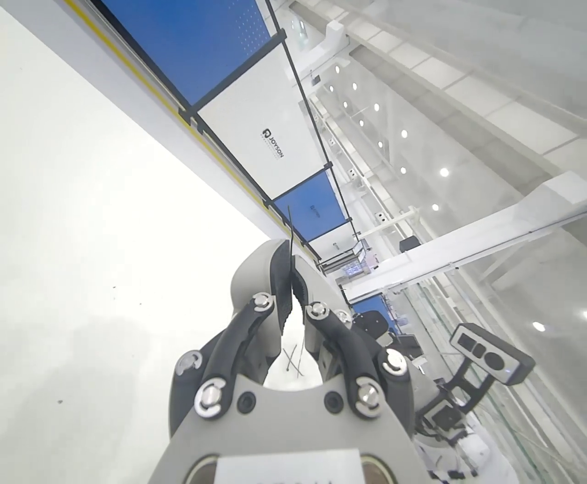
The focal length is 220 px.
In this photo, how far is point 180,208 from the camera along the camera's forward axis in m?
0.35

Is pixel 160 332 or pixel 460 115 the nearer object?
pixel 160 332

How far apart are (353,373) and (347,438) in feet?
0.06

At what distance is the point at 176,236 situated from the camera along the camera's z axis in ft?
1.02

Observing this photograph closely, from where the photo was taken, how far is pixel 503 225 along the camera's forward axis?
277.9 cm

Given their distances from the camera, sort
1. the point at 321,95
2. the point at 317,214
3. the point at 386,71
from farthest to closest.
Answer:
1. the point at 321,95
2. the point at 386,71
3. the point at 317,214

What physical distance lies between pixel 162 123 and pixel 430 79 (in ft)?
13.12

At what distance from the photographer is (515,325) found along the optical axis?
3.63m

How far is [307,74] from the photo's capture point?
4792mm

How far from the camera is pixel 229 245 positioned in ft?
1.45

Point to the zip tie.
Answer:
(290, 223)

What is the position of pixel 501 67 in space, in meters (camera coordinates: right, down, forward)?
(2.720, -2.442, 2.463)

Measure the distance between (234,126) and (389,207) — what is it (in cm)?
442.2

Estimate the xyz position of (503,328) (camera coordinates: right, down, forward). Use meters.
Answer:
(4.006, 1.347, 3.765)

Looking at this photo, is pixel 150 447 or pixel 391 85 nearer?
pixel 150 447

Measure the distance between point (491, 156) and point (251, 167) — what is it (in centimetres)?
350.1

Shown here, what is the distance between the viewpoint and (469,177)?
3.40 meters

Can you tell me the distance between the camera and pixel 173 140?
5.388 feet
